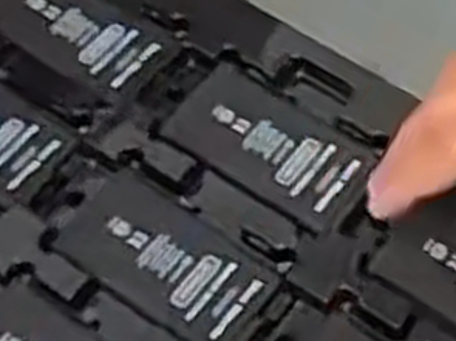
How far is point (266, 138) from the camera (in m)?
0.48
